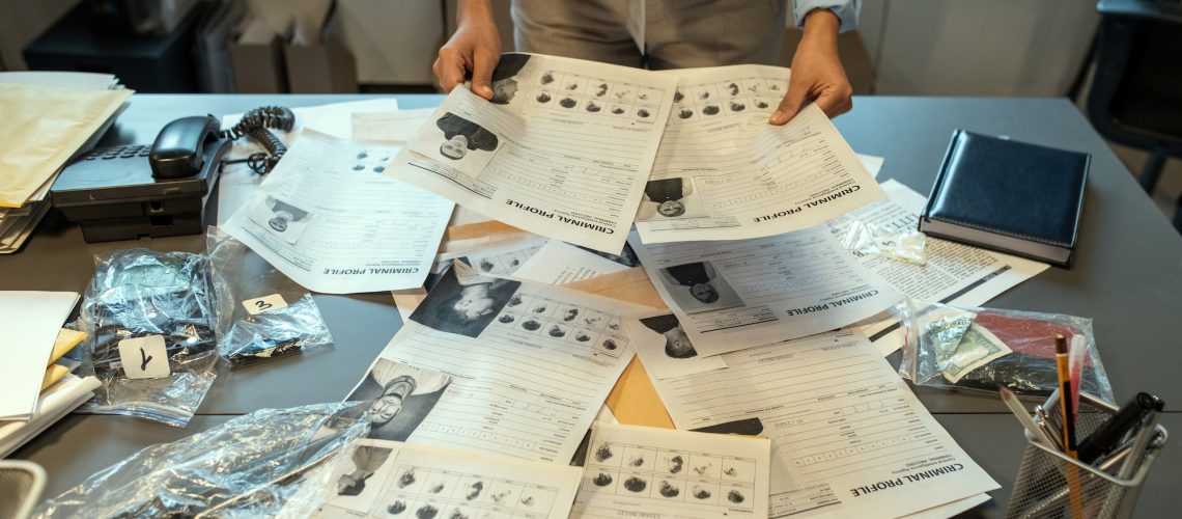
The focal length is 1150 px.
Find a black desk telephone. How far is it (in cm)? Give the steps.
Pixel: (162, 178)
Edge pixels: (65, 215), (294, 124)
Apparent span = sqrt((294 - 65)^2 + (215 - 124)^2) = 246 px
Real span ≈ 23.2 cm
Depth = focal length * real span / apparent span = 1150 * 23.2 / 246 = 108.5 cm
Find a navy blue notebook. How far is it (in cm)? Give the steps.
Pixel: (1008, 197)
Edge pixels: (931, 186), (1081, 207)
Apparent span = sqrt((1081 - 931)^2 + (207 - 186)^2) = 151 px
Real span ≈ 14.9 cm
Depth = focal length * real span / apparent span = 1150 * 14.9 / 151 = 113.5 cm
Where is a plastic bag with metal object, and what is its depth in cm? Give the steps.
Pixel: (995, 349)
Edge pixels: (908, 339), (1102, 365)
Apparent span = sqrt((1102 - 908)^2 + (365 - 339)^2) = 196 px
Real span ≈ 16.3 cm
Depth = focal length * real span / apparent span = 1150 * 16.3 / 196 = 95.6 cm
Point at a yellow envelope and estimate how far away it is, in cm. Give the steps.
Pixel: (634, 376)
Edge pixels: (618, 272), (643, 425)
Apparent span = sqrt((643 - 618)^2 + (425 - 272)^2) = 155 px
Real span ≈ 12.4 cm
Depth = focal length * real span / apparent span = 1150 * 12.4 / 155 = 92.0 cm
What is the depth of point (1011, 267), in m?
1.070
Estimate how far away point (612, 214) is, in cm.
97.7
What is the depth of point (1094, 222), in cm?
114.3
